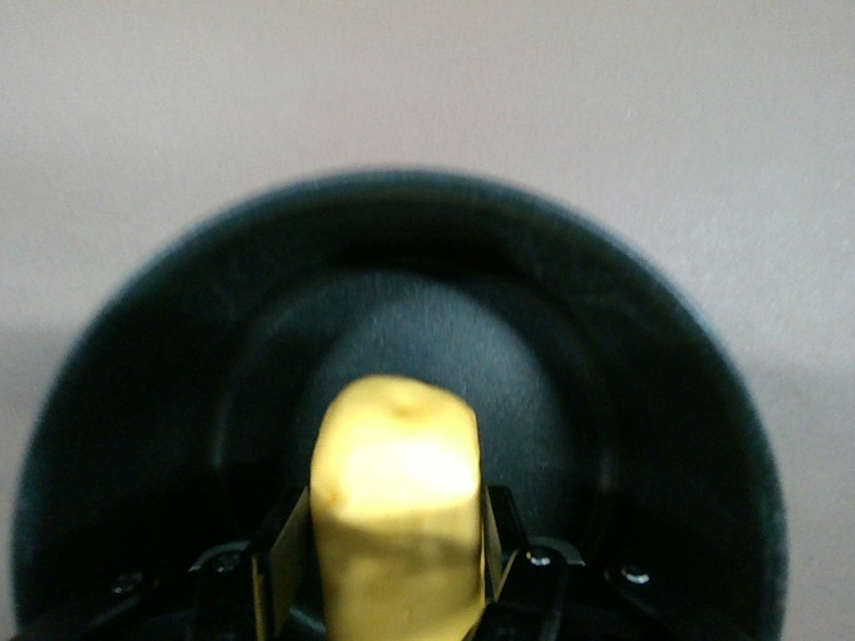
[INFO] sideways move to the potato seen at (398, 513): right 0.2 cm
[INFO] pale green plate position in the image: pale green plate not visible
